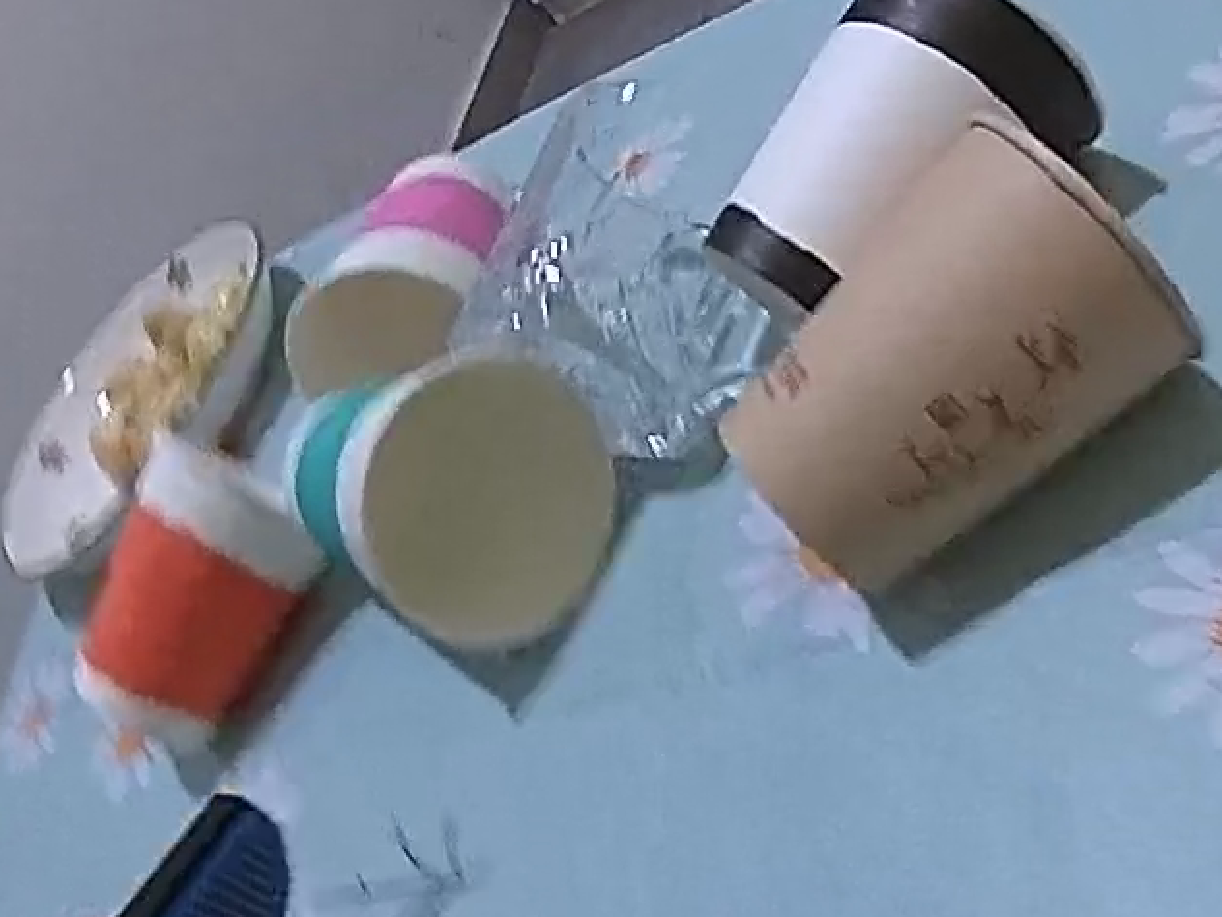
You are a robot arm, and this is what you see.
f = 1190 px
To slide the brown paper cup @ (998, 324) to the horizontal centre of the photo, which way should it move, right or left?
A: right B: left

B

Suppose the planner flips the frame vertically. Which side, left or right, holds the brown paper cup @ (998, 324)?
A: right B: left

A

